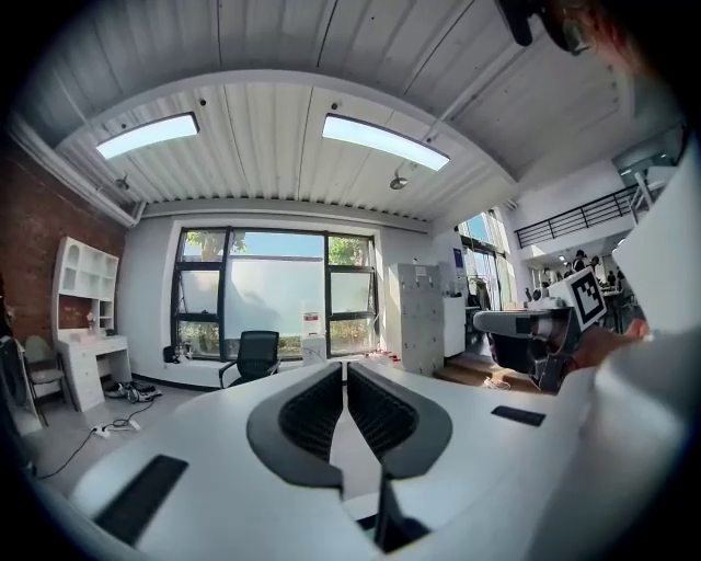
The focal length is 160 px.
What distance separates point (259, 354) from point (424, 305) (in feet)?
7.804

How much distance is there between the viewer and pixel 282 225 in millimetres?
2558

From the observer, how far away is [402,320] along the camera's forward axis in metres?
2.283

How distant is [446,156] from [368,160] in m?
0.871

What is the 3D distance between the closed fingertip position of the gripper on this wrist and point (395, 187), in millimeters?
1936

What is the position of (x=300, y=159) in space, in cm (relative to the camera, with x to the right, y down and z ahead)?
(-51.7, -140.0, 159.6)

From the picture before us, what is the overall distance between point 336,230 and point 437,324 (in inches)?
93.31

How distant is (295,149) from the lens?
144.9 cm

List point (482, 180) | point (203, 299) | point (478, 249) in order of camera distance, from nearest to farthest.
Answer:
point (482, 180) < point (203, 299) < point (478, 249)

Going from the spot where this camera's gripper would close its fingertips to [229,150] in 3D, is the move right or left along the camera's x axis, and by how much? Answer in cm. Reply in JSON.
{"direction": "left", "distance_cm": 126.5}

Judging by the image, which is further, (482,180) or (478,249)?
(478,249)

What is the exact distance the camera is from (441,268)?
9.016 feet

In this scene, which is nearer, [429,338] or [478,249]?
[429,338]

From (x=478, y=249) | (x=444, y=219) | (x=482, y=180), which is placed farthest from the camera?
(x=478, y=249)

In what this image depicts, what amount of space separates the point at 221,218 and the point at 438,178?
323.7 centimetres

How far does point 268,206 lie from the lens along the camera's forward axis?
2.245 meters

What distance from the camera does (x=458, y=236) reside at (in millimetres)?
3678

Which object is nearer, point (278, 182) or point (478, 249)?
point (278, 182)

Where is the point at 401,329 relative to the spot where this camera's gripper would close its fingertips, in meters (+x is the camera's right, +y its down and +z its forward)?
(0.789, 0.630, 2.149)

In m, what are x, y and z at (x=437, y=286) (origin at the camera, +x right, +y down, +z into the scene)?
(1.548, 0.079, 2.581)

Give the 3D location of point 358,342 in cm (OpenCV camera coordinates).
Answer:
(22.2, 106.6, 279.6)

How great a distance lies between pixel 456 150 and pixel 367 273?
7.557ft

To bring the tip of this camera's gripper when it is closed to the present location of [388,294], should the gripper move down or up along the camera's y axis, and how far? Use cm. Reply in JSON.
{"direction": "down", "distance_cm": 14.7}

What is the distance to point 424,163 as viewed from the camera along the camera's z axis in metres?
1.281

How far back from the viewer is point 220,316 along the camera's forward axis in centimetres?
215.5

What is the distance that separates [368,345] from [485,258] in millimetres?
4997

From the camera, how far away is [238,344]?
7.289 feet
